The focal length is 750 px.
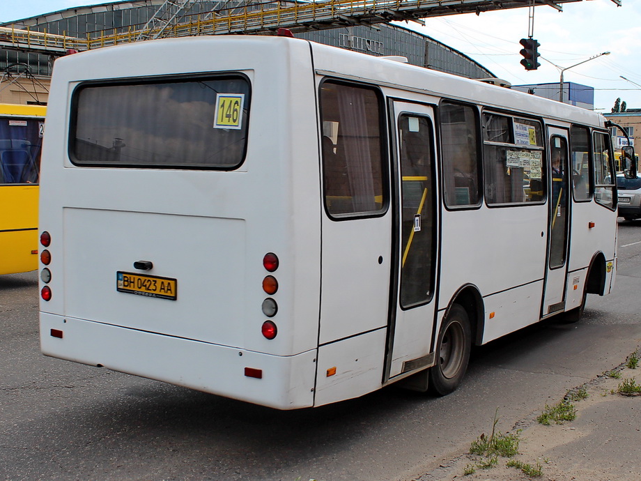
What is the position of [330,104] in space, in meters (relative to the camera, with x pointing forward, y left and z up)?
(4.90, -0.07, 0.88)

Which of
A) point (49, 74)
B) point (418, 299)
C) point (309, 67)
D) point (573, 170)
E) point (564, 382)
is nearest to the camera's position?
point (309, 67)

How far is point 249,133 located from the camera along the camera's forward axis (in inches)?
183

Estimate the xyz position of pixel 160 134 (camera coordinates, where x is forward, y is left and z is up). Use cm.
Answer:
(512, 109, 72)

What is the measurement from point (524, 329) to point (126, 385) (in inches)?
210

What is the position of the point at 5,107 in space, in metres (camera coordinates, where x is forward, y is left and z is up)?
(11.94, 5.03, 2.12)

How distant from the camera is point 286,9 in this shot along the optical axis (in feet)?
121

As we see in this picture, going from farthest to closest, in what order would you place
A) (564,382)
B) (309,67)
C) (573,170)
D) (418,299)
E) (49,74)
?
(49,74) → (573,170) → (564,382) → (418,299) → (309,67)

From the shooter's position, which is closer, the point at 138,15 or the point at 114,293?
the point at 114,293

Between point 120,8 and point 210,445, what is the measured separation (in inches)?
2217

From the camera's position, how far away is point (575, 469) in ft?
15.7

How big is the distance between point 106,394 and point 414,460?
2.78 meters

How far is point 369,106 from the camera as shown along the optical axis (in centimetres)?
530

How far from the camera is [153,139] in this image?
16.9ft

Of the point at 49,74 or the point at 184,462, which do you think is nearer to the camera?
the point at 184,462

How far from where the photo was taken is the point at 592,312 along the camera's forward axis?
1099 centimetres

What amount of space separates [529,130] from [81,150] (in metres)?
4.70

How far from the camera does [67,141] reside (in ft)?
18.3

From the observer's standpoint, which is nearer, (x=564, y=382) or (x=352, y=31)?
(x=564, y=382)

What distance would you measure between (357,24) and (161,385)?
28299 mm

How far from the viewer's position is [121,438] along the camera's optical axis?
5.36 metres

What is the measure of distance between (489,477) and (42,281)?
3.50 metres

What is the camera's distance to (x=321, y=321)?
15.7 ft
